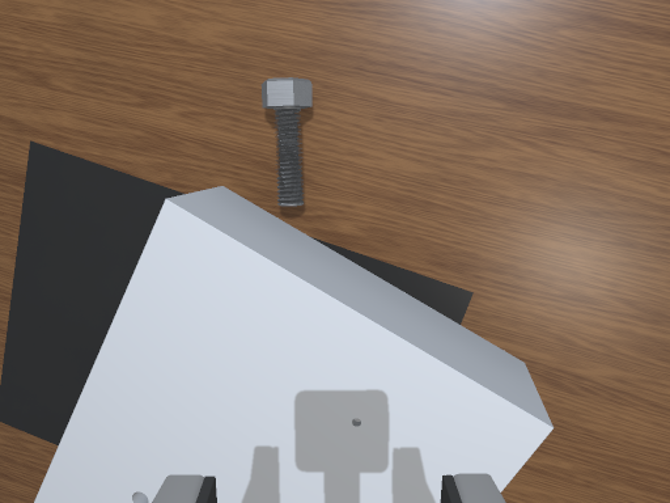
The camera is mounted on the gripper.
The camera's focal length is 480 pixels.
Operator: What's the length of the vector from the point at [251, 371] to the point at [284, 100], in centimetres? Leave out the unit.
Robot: 14.2
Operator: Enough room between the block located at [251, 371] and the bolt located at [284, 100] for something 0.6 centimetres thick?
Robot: yes
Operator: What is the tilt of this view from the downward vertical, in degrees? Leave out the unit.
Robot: 17
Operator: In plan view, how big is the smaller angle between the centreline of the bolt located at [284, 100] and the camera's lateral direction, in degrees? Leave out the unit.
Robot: 89
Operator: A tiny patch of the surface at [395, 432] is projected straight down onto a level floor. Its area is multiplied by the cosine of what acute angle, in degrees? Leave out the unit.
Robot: 0
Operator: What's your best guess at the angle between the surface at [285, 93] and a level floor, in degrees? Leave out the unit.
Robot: 1
